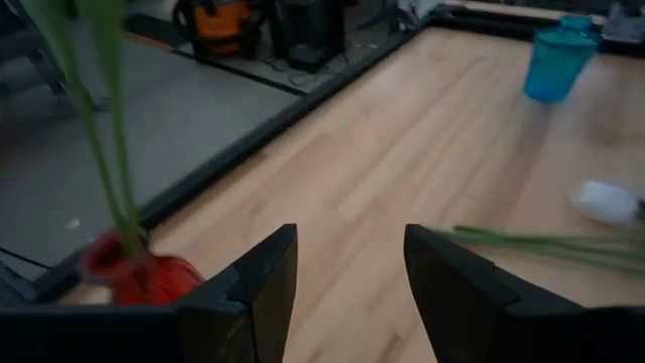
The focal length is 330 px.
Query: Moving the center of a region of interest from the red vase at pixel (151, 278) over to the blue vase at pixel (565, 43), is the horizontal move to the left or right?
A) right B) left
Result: A
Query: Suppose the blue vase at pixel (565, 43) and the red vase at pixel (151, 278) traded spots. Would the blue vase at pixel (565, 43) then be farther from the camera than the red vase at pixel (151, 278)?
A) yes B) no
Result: B
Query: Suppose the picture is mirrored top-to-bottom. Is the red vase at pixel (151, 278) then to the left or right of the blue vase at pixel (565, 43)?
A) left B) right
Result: A
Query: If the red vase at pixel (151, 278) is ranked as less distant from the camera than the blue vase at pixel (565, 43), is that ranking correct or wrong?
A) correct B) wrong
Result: A
